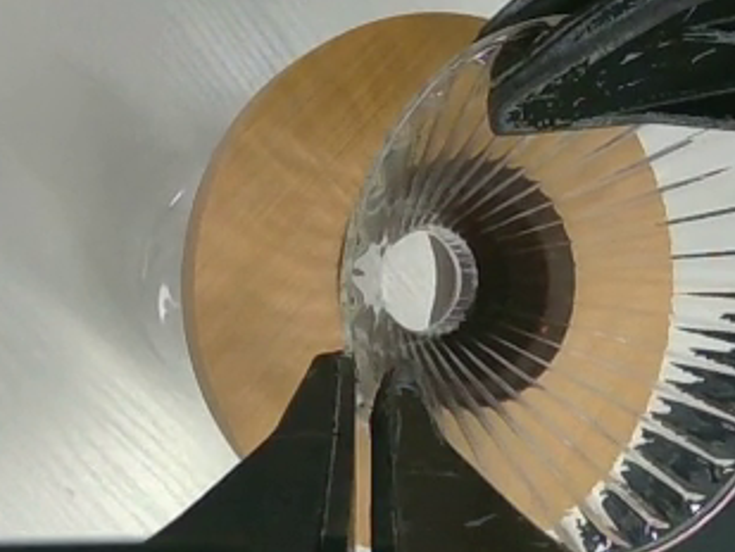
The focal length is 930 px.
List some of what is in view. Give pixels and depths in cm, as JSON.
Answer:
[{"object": "round wooden collar", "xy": [262, 217], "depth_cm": 17.8}]

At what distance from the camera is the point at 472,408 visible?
20.0 centimetres

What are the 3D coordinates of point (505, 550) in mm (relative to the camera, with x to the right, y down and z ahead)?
(12, 23, 78)

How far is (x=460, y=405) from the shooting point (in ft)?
0.65

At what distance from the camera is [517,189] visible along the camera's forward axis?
203mm

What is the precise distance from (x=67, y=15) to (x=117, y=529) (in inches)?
6.69

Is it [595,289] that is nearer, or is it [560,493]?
[560,493]

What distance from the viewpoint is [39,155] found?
295 mm

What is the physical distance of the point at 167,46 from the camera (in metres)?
0.31

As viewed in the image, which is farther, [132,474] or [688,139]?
[132,474]

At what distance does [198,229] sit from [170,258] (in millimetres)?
145

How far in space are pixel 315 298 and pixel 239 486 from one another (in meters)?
0.09

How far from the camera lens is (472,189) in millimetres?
201

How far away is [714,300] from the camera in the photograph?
0.20 m

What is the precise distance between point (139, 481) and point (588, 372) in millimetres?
173

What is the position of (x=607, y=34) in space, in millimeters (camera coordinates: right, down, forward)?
(36, -36, 140)

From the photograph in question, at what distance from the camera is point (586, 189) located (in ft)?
0.67

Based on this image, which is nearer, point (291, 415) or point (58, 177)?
point (291, 415)
